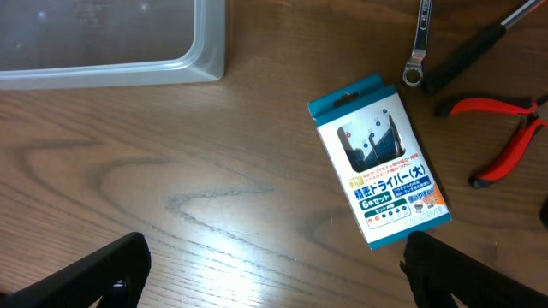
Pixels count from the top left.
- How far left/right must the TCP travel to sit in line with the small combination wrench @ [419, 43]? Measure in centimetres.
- Right 13.6 centimetres.
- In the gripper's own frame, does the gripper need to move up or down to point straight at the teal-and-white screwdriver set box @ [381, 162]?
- Down.
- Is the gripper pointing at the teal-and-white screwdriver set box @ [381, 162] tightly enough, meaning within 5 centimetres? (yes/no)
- No.
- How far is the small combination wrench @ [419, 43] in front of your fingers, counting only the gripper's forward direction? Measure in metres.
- ~0.204 metres.
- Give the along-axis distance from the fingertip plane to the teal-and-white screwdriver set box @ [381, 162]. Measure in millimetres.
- ~150 millimetres.
